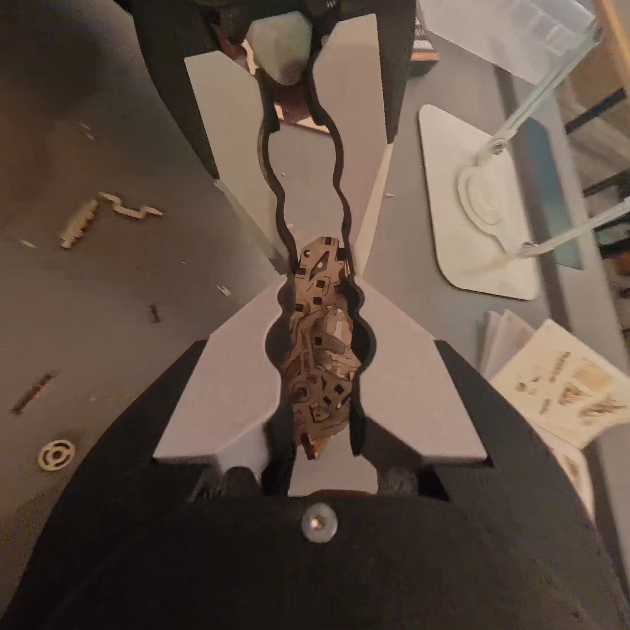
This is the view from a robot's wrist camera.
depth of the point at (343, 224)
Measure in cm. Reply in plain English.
About 14.4 cm.
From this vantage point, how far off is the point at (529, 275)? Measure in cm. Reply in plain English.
Approximately 36.6 cm.
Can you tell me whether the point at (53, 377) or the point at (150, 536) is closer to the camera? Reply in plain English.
Closer: the point at (150, 536)
